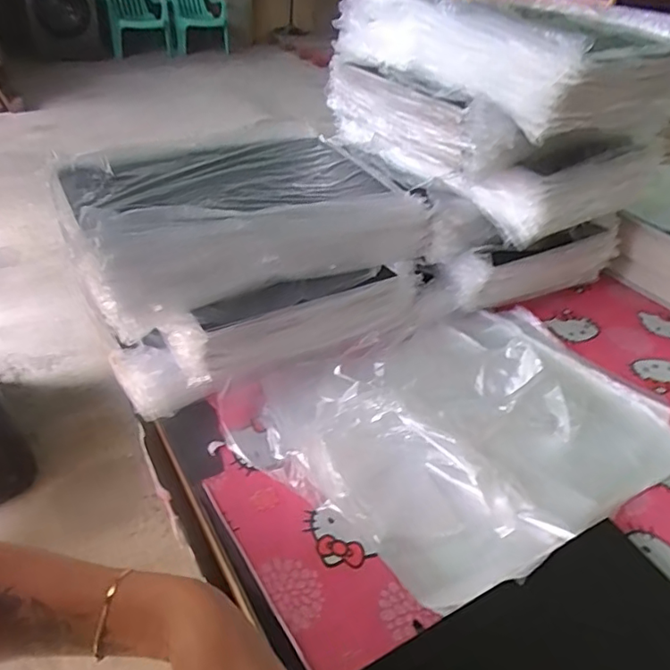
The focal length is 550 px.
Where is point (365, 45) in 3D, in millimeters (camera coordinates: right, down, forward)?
(47, -439, 832)

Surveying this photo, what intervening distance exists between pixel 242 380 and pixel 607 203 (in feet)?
1.850

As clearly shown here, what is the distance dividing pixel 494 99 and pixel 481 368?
1.034ft

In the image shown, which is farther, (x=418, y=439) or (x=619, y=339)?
(x=619, y=339)

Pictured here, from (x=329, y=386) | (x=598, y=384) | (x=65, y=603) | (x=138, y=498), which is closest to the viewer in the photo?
(x=65, y=603)

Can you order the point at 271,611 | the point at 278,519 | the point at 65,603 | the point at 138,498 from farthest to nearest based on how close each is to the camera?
the point at 138,498, the point at 278,519, the point at 271,611, the point at 65,603

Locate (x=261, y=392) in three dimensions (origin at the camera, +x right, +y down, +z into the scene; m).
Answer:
(-0.090, 0.070, 0.669)

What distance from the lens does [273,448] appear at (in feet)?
1.985

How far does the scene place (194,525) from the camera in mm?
549

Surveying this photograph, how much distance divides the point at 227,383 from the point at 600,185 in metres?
0.561

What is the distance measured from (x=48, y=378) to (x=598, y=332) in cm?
193.6

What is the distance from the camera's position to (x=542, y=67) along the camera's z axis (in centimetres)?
61.0

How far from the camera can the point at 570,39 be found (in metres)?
0.582

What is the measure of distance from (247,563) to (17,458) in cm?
124.4

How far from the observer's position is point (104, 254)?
0.514 m

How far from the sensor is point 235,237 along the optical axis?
0.581 metres

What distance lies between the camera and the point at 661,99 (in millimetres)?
727

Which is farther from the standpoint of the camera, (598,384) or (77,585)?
(598,384)

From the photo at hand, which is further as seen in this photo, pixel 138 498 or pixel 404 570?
pixel 138 498

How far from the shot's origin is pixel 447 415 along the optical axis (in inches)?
23.89

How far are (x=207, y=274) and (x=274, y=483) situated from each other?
9.09 inches

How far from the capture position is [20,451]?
4.776ft

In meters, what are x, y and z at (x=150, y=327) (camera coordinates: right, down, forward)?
(-0.191, -0.008, 0.568)
